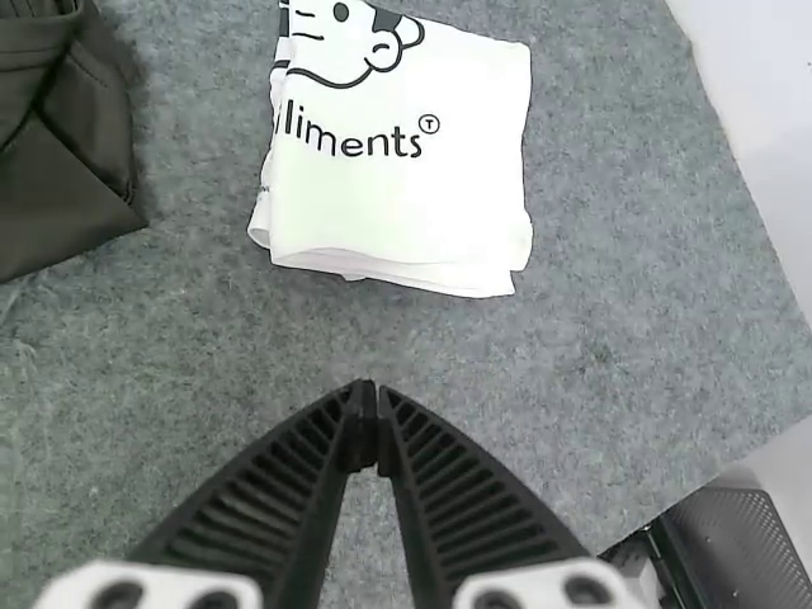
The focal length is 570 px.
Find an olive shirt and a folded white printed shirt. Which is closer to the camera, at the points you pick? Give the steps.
Olive shirt: at (56, 140), depth ≈ 25.3 cm
Folded white printed shirt: at (406, 178), depth ≈ 30.4 cm
Comparison: 25.3 < 30.4
Answer: olive shirt
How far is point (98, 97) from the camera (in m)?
0.274
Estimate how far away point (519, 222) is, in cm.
31.7
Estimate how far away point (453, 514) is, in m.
0.093
